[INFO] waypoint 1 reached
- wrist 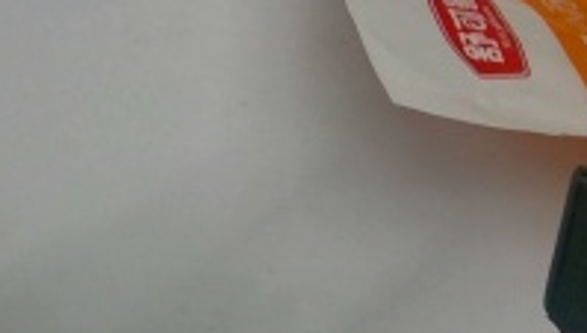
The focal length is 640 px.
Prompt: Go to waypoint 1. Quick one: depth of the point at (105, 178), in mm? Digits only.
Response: 166

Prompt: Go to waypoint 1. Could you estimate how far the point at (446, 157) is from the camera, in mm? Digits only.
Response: 192

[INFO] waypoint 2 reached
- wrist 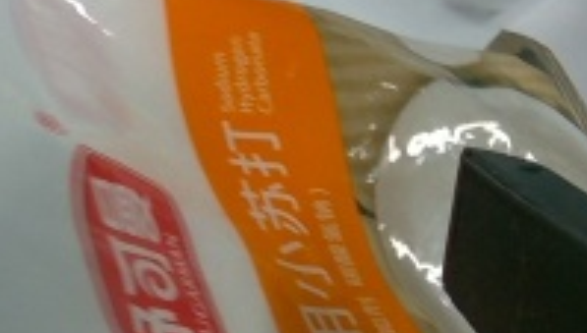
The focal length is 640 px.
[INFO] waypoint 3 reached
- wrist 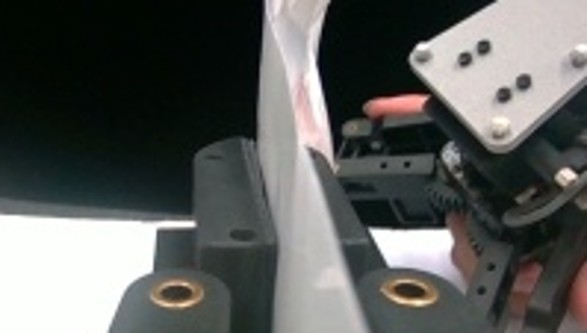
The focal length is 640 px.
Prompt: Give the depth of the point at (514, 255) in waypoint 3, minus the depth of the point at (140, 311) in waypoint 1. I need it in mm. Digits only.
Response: 102

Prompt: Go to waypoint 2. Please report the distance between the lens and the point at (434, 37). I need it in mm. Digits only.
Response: 245

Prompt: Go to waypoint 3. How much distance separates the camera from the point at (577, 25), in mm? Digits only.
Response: 223

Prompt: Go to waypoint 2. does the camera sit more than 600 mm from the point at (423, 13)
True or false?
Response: false

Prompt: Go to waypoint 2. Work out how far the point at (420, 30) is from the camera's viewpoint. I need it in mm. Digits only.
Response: 243

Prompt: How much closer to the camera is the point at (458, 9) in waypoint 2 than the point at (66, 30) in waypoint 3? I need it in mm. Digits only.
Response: 851

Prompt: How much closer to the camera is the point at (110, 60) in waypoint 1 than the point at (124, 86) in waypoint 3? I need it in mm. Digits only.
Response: 965

